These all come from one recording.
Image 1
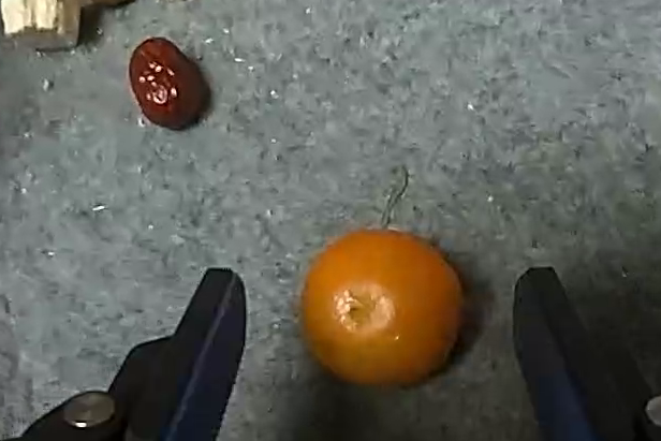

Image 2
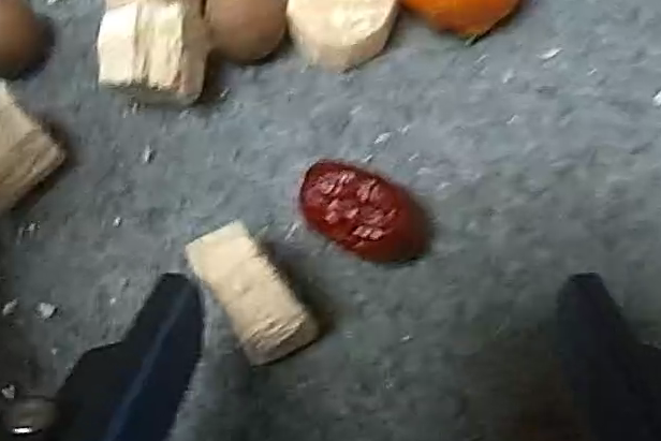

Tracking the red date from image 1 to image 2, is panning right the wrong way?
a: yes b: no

b

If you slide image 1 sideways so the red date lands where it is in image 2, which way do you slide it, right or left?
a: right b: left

a

